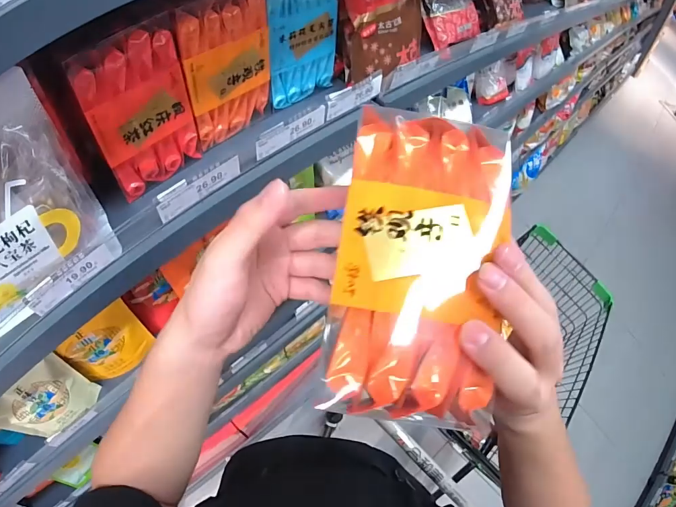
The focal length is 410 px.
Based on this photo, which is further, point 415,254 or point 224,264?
point 224,264

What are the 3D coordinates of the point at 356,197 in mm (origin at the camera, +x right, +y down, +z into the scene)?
(11, -33, 239)

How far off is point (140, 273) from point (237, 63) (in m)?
0.244

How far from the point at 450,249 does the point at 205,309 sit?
16.1 cm

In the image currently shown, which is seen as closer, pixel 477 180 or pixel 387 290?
pixel 387 290

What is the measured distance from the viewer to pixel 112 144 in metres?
0.339

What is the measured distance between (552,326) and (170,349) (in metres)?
0.259

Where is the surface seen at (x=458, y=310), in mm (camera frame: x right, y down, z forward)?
(68, 31, 223)

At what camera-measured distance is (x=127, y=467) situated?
307mm

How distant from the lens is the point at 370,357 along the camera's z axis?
8.50 inches

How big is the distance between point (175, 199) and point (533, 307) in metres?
0.333

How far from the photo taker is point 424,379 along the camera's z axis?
212 millimetres

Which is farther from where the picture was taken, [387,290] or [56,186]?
[56,186]

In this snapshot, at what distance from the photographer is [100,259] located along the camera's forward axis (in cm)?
35.7

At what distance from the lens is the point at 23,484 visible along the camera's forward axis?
442mm

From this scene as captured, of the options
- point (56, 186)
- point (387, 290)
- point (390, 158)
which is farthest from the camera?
point (56, 186)

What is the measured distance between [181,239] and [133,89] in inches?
6.78

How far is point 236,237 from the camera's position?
0.814 feet

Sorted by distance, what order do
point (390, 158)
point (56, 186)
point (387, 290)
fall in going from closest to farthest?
1. point (387, 290)
2. point (390, 158)
3. point (56, 186)

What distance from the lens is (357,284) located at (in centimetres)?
22.5

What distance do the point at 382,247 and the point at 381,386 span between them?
0.250 ft

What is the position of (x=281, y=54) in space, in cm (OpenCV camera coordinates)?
(-6.0, -22.9, 42.9)

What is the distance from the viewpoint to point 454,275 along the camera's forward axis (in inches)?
8.91
